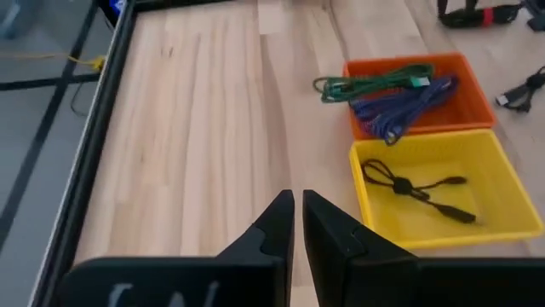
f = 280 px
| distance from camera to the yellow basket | 12.8 inches. |
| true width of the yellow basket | 6.1 inches. |
